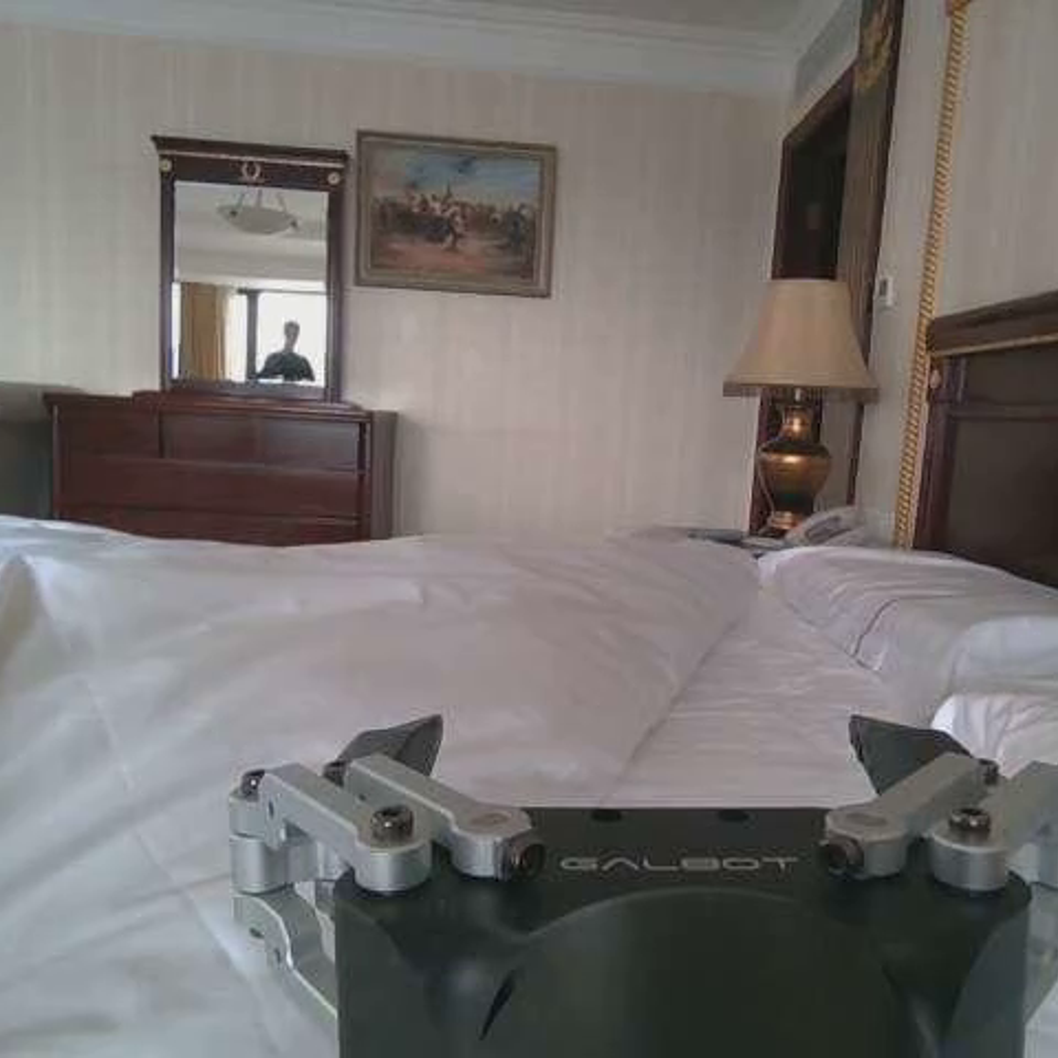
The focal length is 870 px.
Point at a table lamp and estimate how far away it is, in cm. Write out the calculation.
Pixel: (805, 351)
Opposite edges: (773, 280), (824, 483)
Size in the image = sqrt((824 - 773)**2 + (483 - 280)**2) = 209 px
Actual size ~ 59.1 cm
Depth = focal length * actual size / size in the image = 870 * 59.1 / 209 = 246.0 cm
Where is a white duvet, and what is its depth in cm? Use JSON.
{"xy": [104, 673], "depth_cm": 53.2}
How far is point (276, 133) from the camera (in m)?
3.47
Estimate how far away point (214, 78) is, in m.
3.42
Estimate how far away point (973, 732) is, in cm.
86.8
